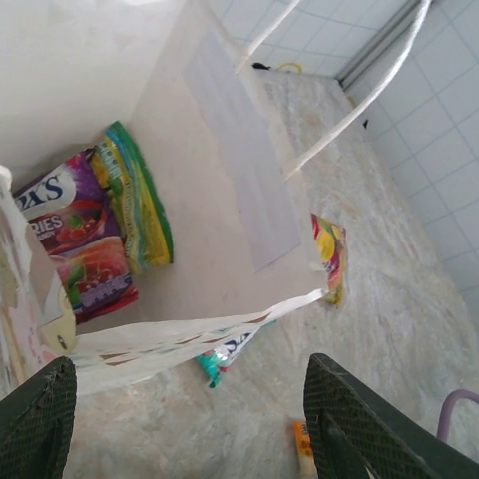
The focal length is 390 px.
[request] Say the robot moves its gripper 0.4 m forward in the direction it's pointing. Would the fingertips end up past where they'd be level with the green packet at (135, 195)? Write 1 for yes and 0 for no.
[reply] 1
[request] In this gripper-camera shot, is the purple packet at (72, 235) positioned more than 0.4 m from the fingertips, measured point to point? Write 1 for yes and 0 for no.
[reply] 0
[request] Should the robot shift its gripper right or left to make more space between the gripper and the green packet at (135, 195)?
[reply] right
